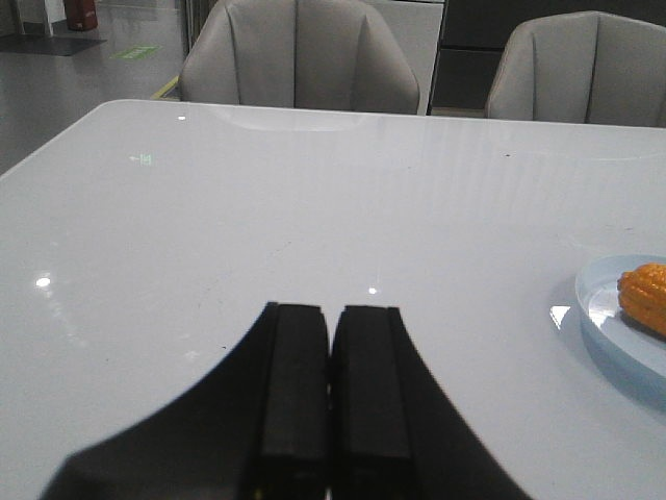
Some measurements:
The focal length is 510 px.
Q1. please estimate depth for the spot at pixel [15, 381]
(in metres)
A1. 0.315

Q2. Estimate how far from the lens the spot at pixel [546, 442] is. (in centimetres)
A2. 29.7

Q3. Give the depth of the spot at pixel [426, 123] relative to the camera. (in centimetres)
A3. 84.7

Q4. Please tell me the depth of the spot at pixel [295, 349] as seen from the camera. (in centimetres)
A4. 9.5

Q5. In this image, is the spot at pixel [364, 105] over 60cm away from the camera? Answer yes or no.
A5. Yes

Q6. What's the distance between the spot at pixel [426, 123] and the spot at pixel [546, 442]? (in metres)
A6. 0.625

